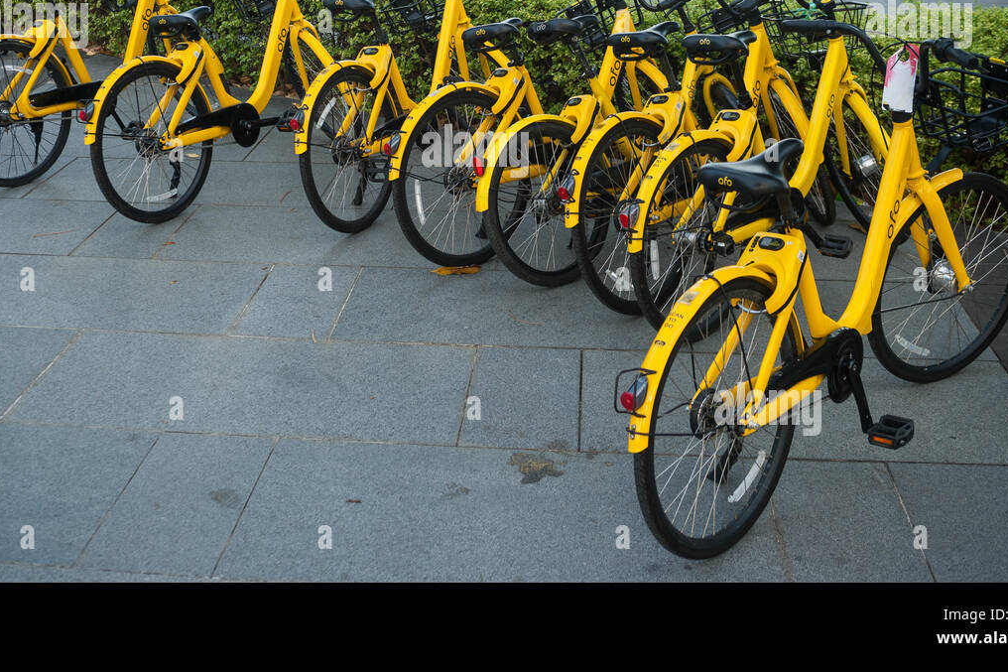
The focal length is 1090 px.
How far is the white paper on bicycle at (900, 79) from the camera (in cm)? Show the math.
Edges: (905, 45), (898, 112)
Physical span ≈ 21.2 cm
Span in pixels = √((905 - 898)² + (112 - 45)²) = 67 px
Distance from the camera = focal length · physical span / span in pixels = 1090 · 21.2 / 67 = 344.9 cm
